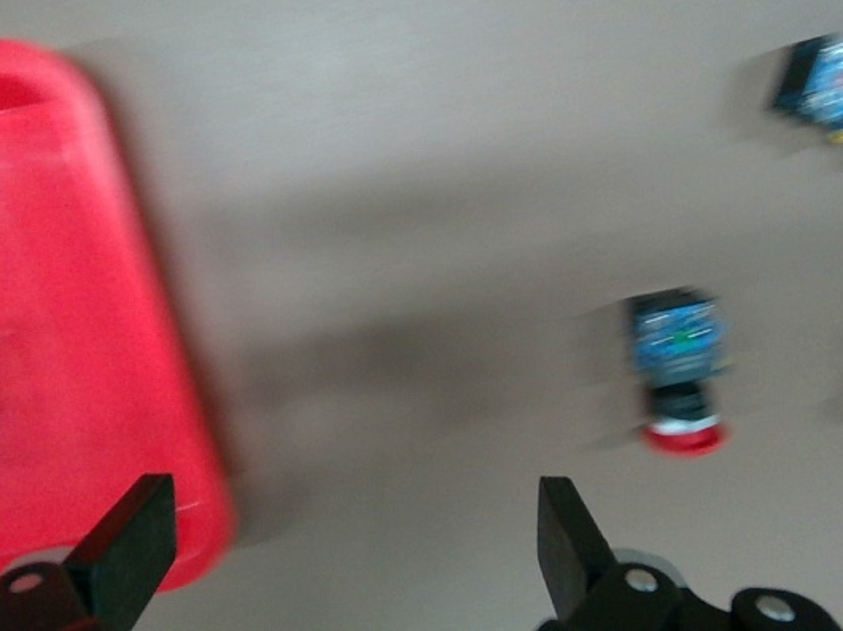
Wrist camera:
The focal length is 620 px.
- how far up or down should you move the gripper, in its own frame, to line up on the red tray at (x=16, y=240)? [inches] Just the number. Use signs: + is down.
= -2
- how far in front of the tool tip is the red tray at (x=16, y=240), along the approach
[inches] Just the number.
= 5
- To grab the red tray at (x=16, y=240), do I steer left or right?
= left
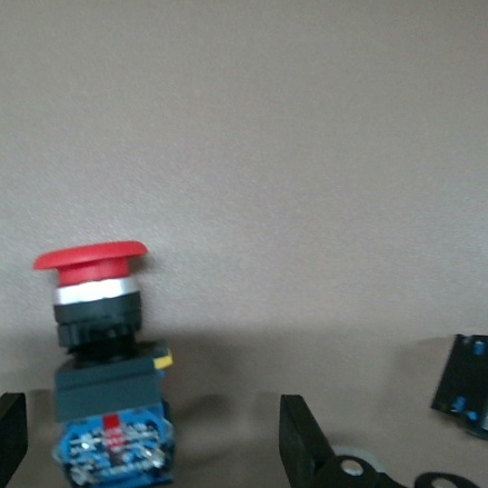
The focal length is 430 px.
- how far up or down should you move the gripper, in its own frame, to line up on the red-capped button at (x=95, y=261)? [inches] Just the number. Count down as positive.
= -2
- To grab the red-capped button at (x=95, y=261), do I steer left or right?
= left
